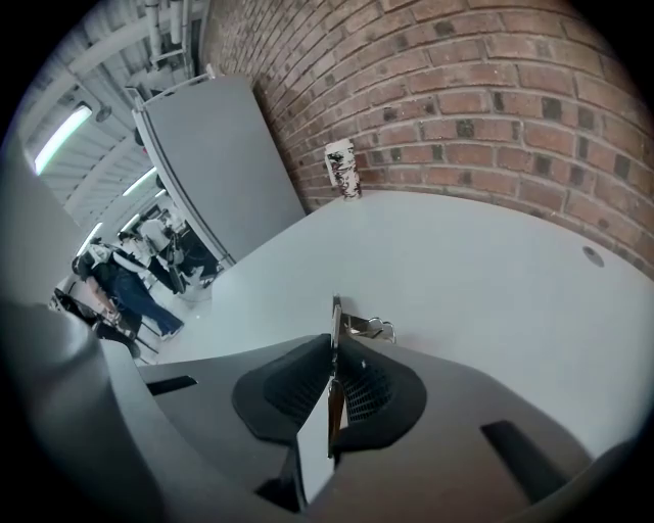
<question>Depth-wise, which is further back, point (433, 268) or the paper cup at pixel (343, 170)?</question>
<answer>The paper cup at pixel (343, 170)</answer>
<question>Depth comparison between point (209, 285) and point (203, 162): which is farther?</question>
<answer>Point (209, 285)</answer>
<question>Please report the distance between the lens and point (462, 211).</question>
<answer>About 27.1 cm</answer>
<question>Estimate the distance from the camera to point (228, 208).</question>
<answer>About 61.6 cm</answer>
